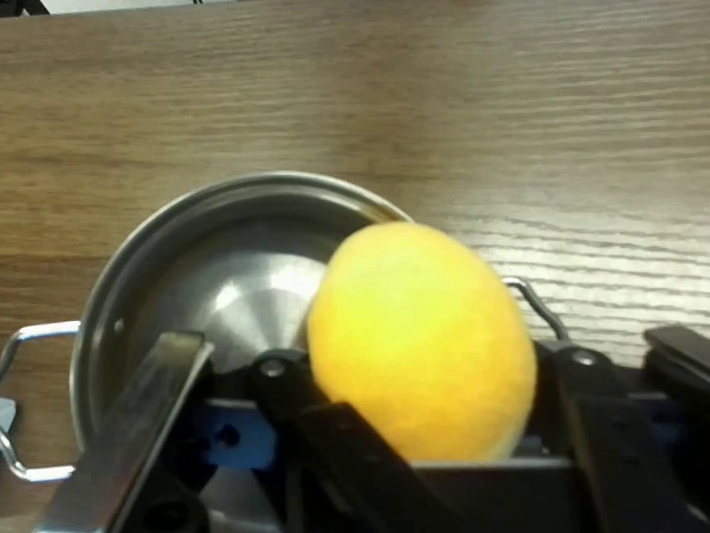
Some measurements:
Quick sanity check: the ball near 420,341 more than 10 inches out from the camera? Answer: No
Using depth, how far is pixel 525,172 from the ball near 420,341 in inches? Number only. Answer: 3.8
How far away does pixel 343,443 sit from the point where this was shot in inches? Number only. Answer: 3.6
For this image, determine the depth of pixel 525,172. [inches] Number only. Answer: 7.8
